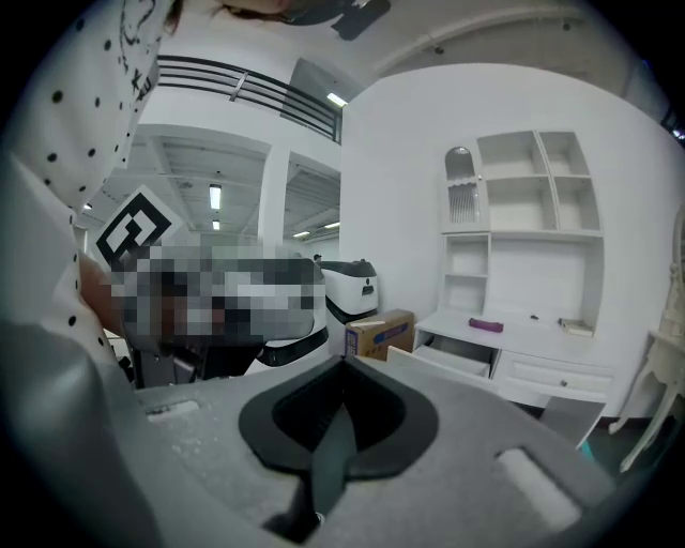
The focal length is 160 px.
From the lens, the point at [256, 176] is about two hundred twenty-nine centimetres away.
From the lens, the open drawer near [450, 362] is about sixty-two centimetres away.
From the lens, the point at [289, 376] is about seven centimetres away.
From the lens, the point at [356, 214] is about one hundred eighty-one centimetres away.
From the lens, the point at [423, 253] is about one hundred twenty-four centimetres away.
